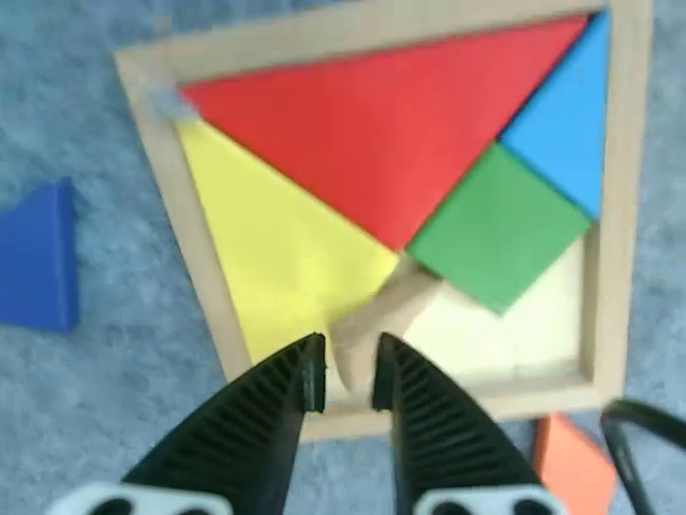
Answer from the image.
### How far is the red triangle at column 375, row 119 from where the picture was taken?
4.5 inches

### How far does the camera sit from the green square at column 498, row 225?
4.9 inches

### Which is at a greater distance from the camera, the yellow triangle at column 280, row 259 or the spot at pixel column 592, row 401?
The spot at pixel column 592, row 401

### Need to know how much deeper the spot at pixel column 525, row 322 is than the light blue triangle at column 563, row 102.
1.3 inches

### How far is the red triangle at column 375, row 119 to the light blue triangle at column 563, row 102?
1.7 inches

